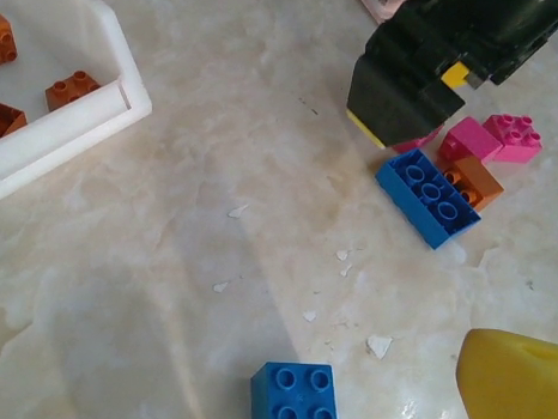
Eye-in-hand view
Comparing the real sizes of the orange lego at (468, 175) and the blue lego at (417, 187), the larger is the blue lego.
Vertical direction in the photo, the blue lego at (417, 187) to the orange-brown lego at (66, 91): up.
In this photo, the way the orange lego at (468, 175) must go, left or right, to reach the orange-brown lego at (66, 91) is left.
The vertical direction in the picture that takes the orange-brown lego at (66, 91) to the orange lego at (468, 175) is down.
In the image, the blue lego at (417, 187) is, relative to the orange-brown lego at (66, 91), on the right.
